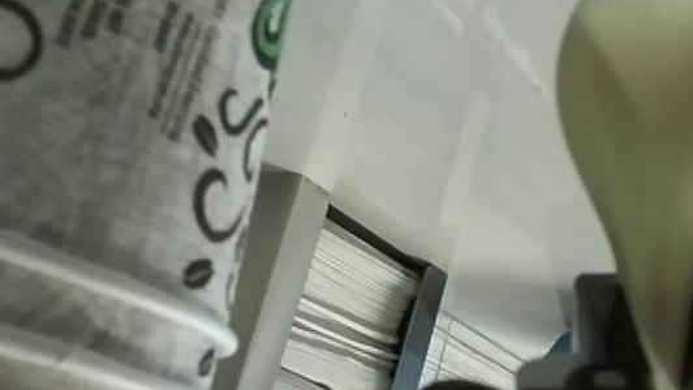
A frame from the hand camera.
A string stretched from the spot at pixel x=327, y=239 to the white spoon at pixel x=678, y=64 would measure 335 millimetres.
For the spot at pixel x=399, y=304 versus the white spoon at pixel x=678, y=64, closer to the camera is the white spoon at pixel x=678, y=64.
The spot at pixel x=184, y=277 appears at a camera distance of 168 millimetres.
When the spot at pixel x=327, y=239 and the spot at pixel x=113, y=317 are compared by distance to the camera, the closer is the spot at pixel x=113, y=317.
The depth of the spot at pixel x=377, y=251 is 502 millimetres.
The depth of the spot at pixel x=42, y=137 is 157 millimetres.
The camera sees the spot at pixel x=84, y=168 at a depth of 158 millimetres.
